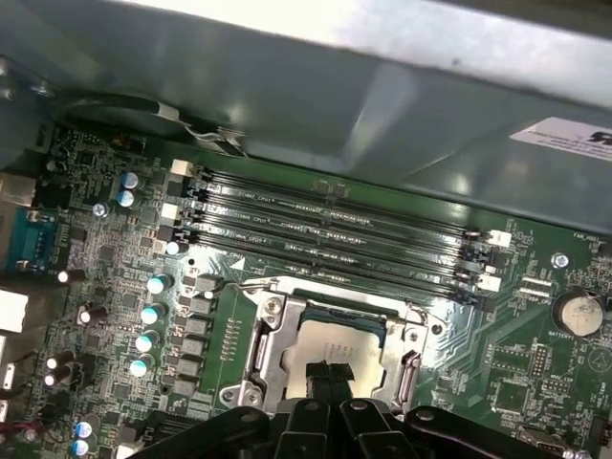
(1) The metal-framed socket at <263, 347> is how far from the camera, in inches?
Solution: 7.3
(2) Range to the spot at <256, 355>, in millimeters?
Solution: 186
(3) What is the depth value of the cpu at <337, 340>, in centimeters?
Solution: 18.2
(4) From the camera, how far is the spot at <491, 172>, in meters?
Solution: 0.122
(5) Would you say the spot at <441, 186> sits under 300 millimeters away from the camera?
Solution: Yes
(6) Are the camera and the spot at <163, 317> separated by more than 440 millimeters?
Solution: No
